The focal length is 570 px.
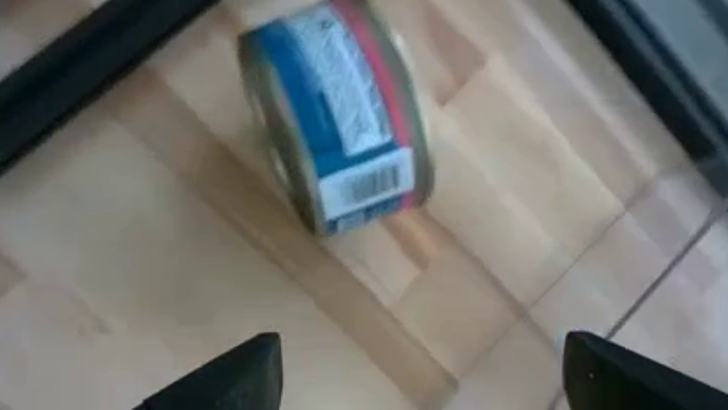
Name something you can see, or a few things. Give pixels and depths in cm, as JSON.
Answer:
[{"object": "labelled can", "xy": [334, 112], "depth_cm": 18.3}]

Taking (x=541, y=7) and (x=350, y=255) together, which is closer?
(x=350, y=255)

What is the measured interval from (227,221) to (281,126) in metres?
0.070

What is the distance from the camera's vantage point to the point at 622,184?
0.980 ft

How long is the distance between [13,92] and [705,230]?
1.101 feet

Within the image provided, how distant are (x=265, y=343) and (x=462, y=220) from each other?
186 mm

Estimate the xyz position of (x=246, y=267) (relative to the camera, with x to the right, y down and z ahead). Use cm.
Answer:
(-5.0, 2.7, 24.2)

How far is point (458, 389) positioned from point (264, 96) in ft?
0.515

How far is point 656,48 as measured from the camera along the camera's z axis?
0.987ft

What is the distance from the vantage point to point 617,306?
0.289 meters

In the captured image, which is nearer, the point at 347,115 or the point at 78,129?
the point at 347,115

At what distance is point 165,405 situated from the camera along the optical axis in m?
0.072

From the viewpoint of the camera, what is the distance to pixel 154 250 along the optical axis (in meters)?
0.233

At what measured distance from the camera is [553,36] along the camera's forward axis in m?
0.298

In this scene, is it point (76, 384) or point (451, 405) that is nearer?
point (76, 384)

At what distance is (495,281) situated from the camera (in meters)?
0.272

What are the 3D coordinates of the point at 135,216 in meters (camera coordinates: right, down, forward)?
(-0.092, 0.005, 0.233)

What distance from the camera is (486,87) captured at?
283mm
